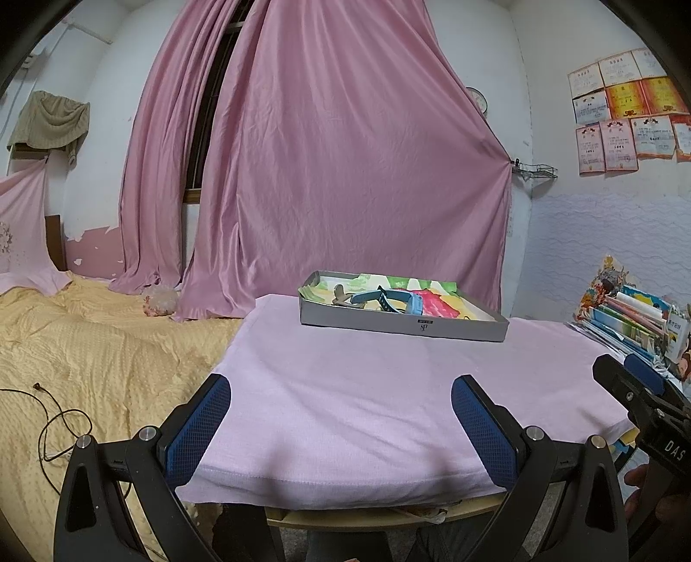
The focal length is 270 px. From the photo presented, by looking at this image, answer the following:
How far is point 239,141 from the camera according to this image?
983mm

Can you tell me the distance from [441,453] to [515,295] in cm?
158.3

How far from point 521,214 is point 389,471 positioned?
64.91 inches

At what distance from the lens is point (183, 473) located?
0.061 meters

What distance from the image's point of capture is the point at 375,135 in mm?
1072

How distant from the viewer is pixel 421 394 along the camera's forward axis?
0.242 metres

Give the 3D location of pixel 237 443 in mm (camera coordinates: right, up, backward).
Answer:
(-73, -99, -157)

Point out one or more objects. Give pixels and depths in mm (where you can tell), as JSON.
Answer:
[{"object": "blue watch", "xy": [385, 299], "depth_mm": 391}, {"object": "yellow cover", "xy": [87, 359]}, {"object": "shallow grey tray", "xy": [402, 325], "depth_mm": 373}, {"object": "pink-covered table", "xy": [367, 389], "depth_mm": 243}]

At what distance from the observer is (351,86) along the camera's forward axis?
0.991 metres

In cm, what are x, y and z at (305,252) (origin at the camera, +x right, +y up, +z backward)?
(-15.8, 21.2, -113.5)

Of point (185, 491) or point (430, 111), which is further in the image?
point (430, 111)

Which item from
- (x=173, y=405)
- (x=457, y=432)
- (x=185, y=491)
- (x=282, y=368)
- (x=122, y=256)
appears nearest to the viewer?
(x=185, y=491)

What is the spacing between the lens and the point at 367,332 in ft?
1.225

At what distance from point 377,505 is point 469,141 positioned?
4.807 ft

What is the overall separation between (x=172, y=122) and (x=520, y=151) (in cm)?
199.2

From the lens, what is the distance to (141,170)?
1129 millimetres

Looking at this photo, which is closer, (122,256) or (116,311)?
(116,311)

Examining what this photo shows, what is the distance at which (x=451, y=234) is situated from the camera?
1.197m
